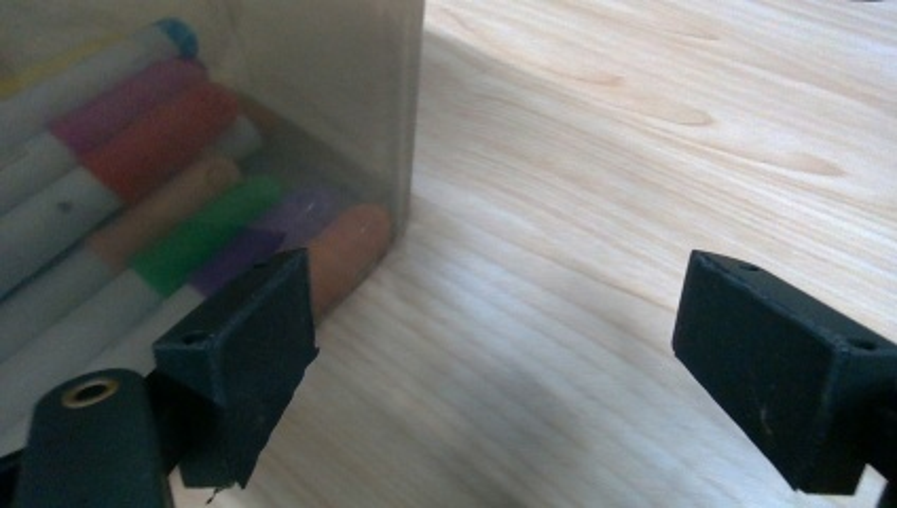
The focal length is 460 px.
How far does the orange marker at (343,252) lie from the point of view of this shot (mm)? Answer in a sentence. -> The camera is 141 millimetres from the orange marker at (343,252).
